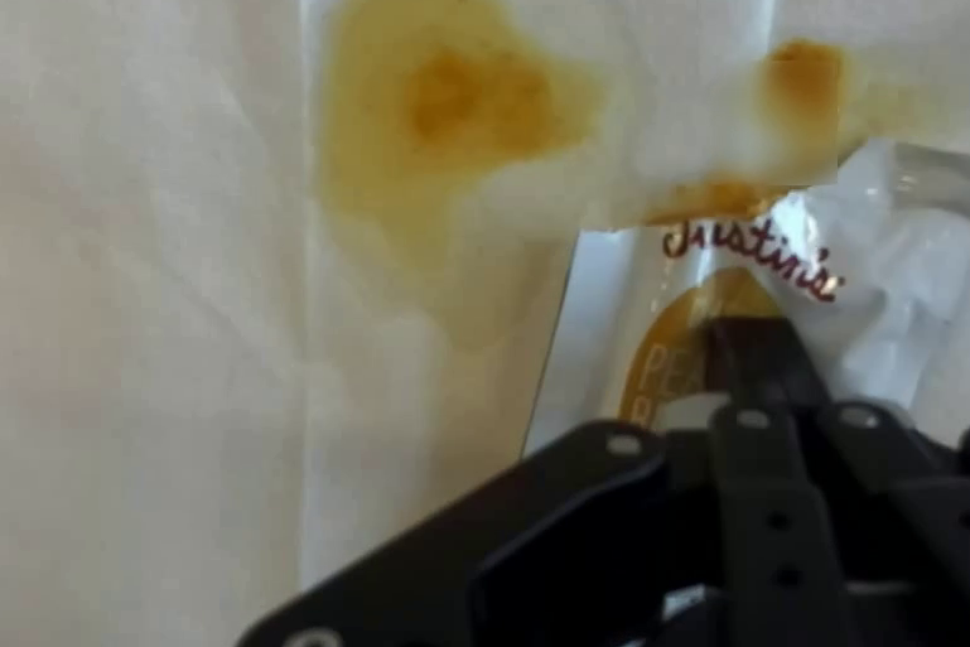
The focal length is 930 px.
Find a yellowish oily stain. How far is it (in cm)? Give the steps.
Location: (448, 101)
Edges: (336, 215), (509, 19)
Size in the image = √((509 - 336)² + (215 - 19)²) = 261 px
Actual size ≈ 4.9 cm
Distance = focal length × actual size / size in the image = 930 × 4.9 / 261 = 17.5 cm
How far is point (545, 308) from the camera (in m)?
0.18
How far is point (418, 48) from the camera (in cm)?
16.6
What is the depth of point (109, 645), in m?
0.21
